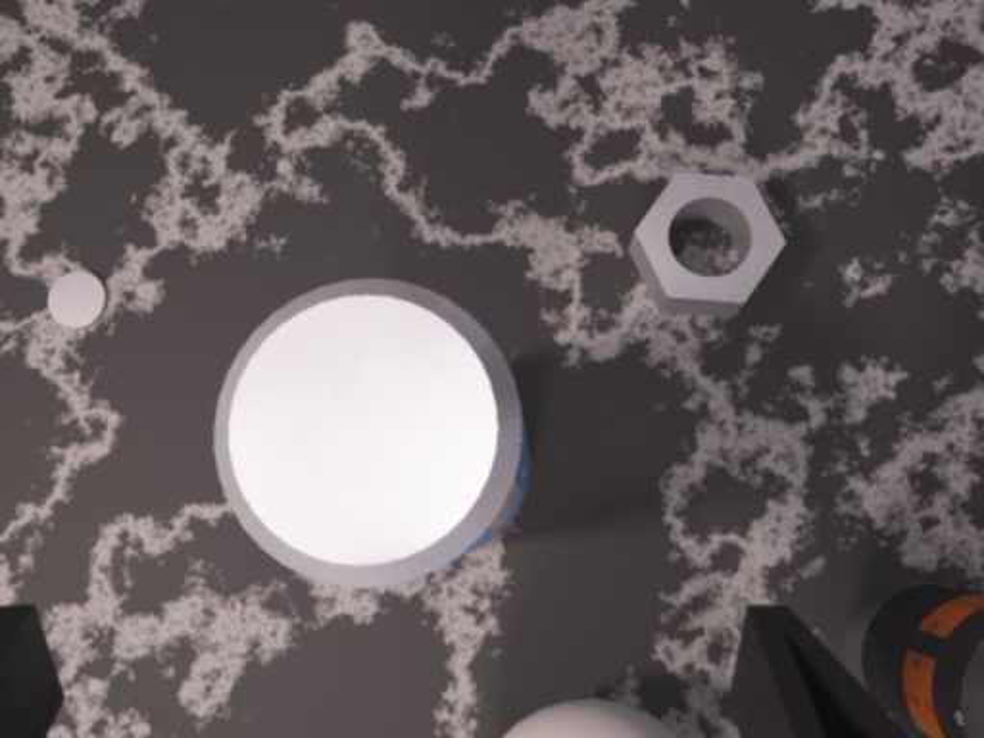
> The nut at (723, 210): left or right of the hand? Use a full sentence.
From the hand's current position, the nut at (723, 210) is to the right.
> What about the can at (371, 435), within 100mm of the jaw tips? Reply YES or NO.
YES.
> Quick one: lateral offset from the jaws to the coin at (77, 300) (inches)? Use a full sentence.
Seen from the wrist camera, the coin at (77, 300) is offset from the fingertips by 4.8in to the left.
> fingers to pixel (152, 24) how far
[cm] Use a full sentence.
The gap from the gripper tips to pixel (152, 24) is around 27.6cm.
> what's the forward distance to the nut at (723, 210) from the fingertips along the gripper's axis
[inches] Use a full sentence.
The along-axis distance from the fingertips to the nut at (723, 210) works out to 7.4in.
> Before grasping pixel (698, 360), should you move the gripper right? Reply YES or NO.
YES.
